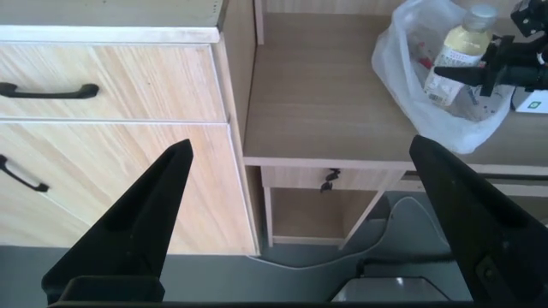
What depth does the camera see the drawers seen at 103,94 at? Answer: 0.371 meters
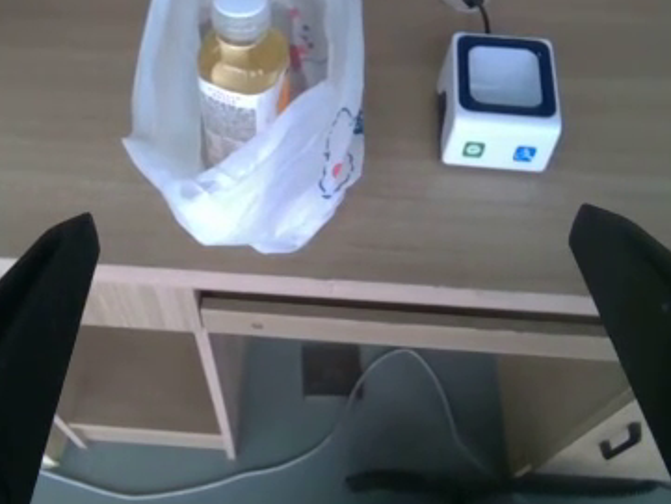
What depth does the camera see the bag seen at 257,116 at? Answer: 0.452 meters
